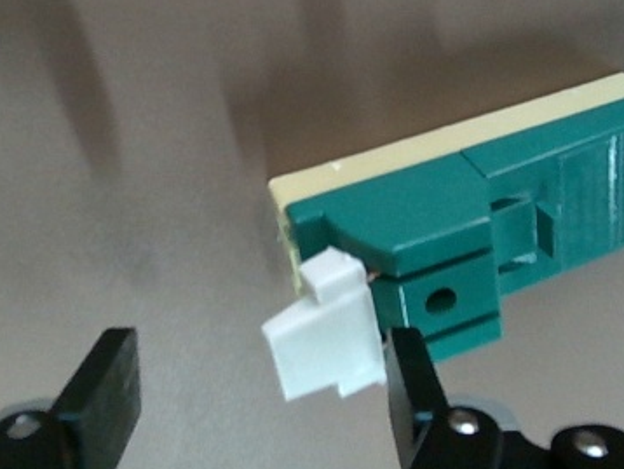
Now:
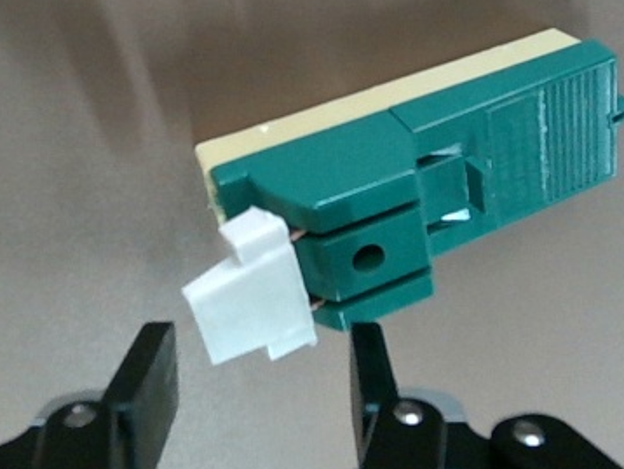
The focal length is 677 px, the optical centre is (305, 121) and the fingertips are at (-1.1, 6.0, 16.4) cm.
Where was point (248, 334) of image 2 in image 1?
[321, 372]
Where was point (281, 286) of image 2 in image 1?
[356, 327]
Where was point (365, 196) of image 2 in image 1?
[441, 241]
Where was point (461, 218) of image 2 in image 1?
[528, 261]
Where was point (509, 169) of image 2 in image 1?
[579, 215]
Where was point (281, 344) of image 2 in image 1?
[351, 381]
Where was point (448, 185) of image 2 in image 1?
[518, 229]
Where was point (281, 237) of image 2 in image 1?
[358, 279]
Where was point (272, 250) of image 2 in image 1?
[350, 291]
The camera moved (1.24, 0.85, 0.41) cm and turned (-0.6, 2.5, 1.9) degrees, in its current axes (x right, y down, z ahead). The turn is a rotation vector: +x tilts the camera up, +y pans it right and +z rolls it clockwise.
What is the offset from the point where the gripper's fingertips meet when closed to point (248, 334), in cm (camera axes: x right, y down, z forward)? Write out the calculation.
Match in image 1: (321, 372)
Lens distortion: small
Without the rotation = (321, 372) rotated by (0.6, -2.5, -1.9) degrees = (300, 364)
Shift in x = 300 − 248 = 52 px
Pixels from centre = 300 − 305 = -5 px
Depth = (focal length × move right − pixels from centre × move ahead) ÷ shift = (677 × 1.24 − (-5) × 0.41) ÷ 52 = (839.48 − (-2.05)) ÷ 52 = 841.53 ÷ 52 = 16.2 cm
Right of the camera = (x − centre x) × depth ÷ focal length = (248 − 305) × 16.2 ÷ 677 = -1.4 cm
Down from the camera = (y − centre y) × depth ÷ focal length = (334 − 121) × 16.2 ÷ 677 = 5.1 cm
Offset = (right, down, depth) − fingertips = (-1.4, 5.1, 16.2) − (-1.1, 6.0, 16.4) = (-0.3, -0.9, -0.2) cm
Between the fingers? yes
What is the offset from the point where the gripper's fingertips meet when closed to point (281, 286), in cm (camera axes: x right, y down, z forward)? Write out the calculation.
Match in image 1: (356, 327)
Lens distortion: small
Without the rotation = (356, 327) rotated by (0.6, -2.5, -1.9) degrees = (333, 317)
Shift in x = 333 − 281 = 52 px
Pixels from centre = 333 − 305 = 28 px
Depth = (focal length × move right − pixels from centre × move ahead) ÷ shift = (677 × 1.24 − 28 × 0.41) ÷ 52 = (839.48 − 11.48) ÷ 52 = 828 ÷ 52 = 15.9 cm
Right of the camera = (x − centre x) × depth ÷ focal length = (281 − 305) × 15.9 ÷ 677 = -0.6 cm
Down from the camera = (y − centre y) × depth ÷ focal length = (286 − 121) × 15.9 ÷ 677 = 3.9 cm
Offset = (right, down, depth) − fingertips = (-0.6, 3.9, 15.9) − (-1.1, 6.0, 16.4) = (0.5, -2.1, -0.5) cm
Between the fingers? no
